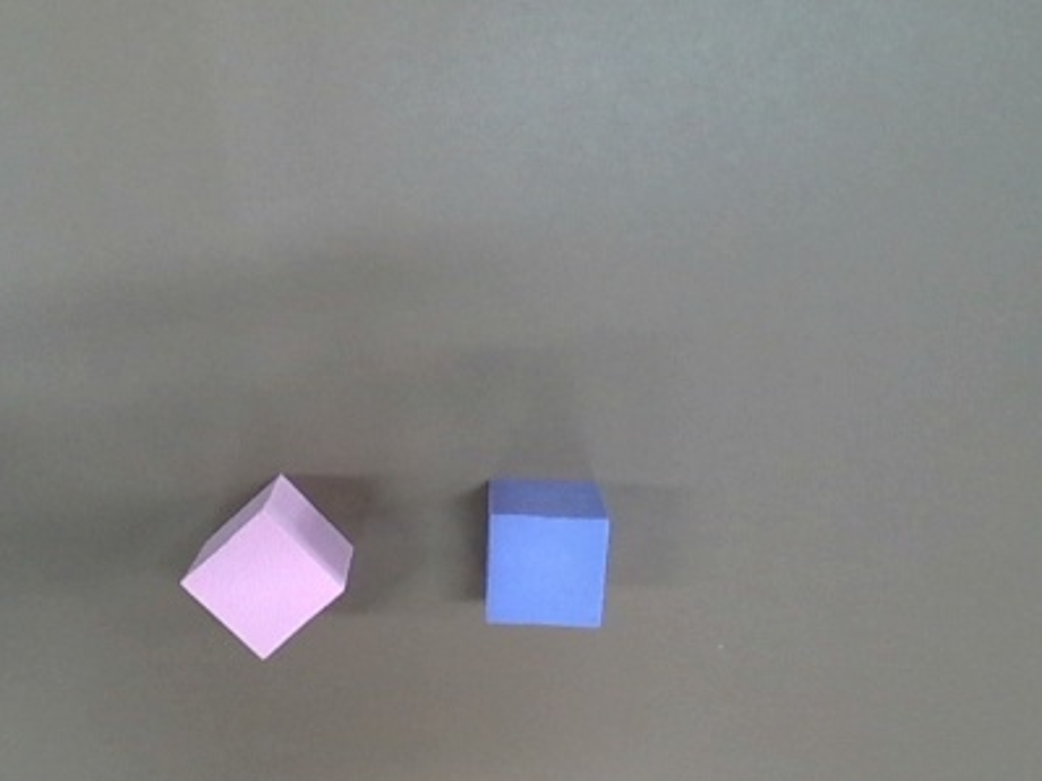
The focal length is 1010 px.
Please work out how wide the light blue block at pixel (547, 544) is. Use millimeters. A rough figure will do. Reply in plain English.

Just about 59mm.

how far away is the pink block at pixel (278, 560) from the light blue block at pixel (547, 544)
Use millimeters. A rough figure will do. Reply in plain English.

I get 136mm.

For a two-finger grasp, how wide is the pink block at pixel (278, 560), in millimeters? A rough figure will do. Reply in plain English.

About 76mm, judging by the image.

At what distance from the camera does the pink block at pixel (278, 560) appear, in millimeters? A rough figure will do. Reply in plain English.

The depth is 510mm.

